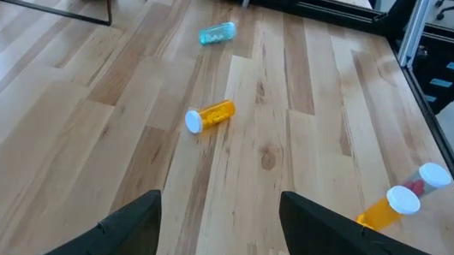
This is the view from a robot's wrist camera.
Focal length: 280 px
Q: If this photo were flipped horizontally, which side of the white cap at (403, 199) would the light blue bottle at (217, 33) appear on, right or left?
1) left
2) right
A: 2
Q: Does a push to the right in the image carry the white cap at (403, 199) away from or toward the light blue bottle at (217, 33)?
1) away from
2) toward
A: 1
Q: Turn the image a quarter turn counterclockwise. Which of the white cap at (403, 199) or the light blue bottle at (217, 33) would then be further right?
1) the light blue bottle
2) the white cap
A: 2
Q: With image rows numbered from the top starting at zero, is the row number of the white cap at (403, 199) larger than that of the light blue bottle at (217, 33)?
1) no
2) yes
A: 2
